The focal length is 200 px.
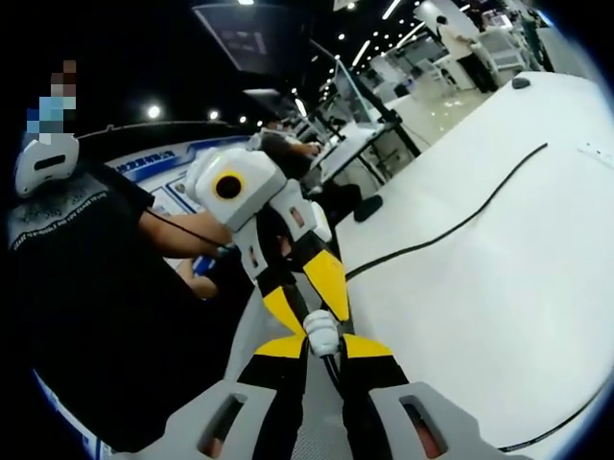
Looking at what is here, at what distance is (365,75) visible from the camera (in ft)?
12.640

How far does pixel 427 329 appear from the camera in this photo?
0.220 metres

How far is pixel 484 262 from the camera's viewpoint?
20.9cm

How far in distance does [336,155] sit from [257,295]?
25.30 inches

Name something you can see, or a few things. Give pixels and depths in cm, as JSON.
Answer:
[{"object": "gland", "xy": [323, 332], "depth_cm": 11.4}]

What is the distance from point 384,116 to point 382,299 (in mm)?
607

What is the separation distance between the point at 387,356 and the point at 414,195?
452 mm

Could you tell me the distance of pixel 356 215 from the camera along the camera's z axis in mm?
578

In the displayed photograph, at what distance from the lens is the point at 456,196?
0.330 meters

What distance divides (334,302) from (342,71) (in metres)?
0.627

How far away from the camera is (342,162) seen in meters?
0.593

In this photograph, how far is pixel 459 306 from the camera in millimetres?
205

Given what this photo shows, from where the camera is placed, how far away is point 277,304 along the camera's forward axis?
0.150m

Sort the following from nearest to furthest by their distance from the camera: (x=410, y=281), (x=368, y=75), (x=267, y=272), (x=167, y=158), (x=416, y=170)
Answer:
(x=267, y=272)
(x=410, y=281)
(x=416, y=170)
(x=167, y=158)
(x=368, y=75)

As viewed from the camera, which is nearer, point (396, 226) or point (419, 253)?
point (419, 253)

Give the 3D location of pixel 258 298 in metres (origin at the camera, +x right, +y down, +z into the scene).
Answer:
(-0.100, 0.105, 0.336)

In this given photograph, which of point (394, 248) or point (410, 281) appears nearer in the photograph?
point (410, 281)

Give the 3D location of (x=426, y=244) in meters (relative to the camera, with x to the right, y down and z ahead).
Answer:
(0.195, 0.011, 0.321)
